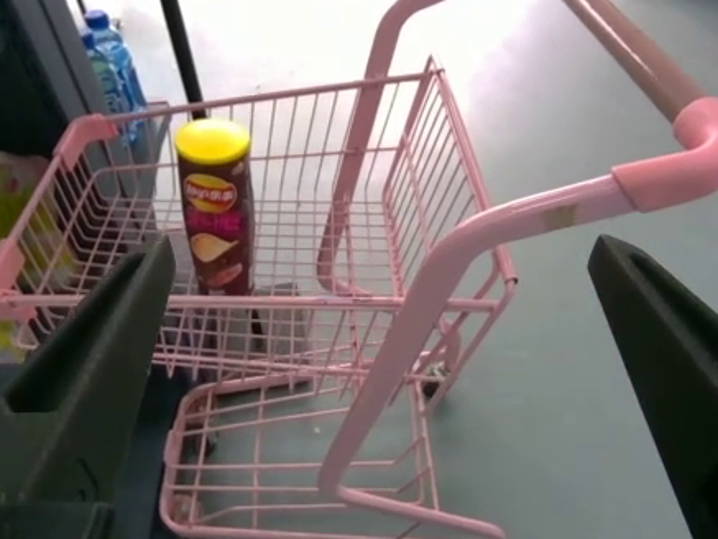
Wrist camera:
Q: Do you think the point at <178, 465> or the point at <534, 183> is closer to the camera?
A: The point at <178, 465>.
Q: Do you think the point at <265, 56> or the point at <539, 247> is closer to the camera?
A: The point at <539, 247>.
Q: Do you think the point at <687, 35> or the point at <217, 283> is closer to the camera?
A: The point at <217, 283>.
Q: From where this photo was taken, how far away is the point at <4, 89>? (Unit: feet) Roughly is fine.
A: Roughly 2 feet.
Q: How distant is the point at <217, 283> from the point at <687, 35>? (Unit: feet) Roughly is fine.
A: Roughly 8 feet.
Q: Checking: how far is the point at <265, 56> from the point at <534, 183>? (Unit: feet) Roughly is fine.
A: Roughly 4 feet.
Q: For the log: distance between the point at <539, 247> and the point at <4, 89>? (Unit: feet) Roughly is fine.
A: Roughly 4 feet.
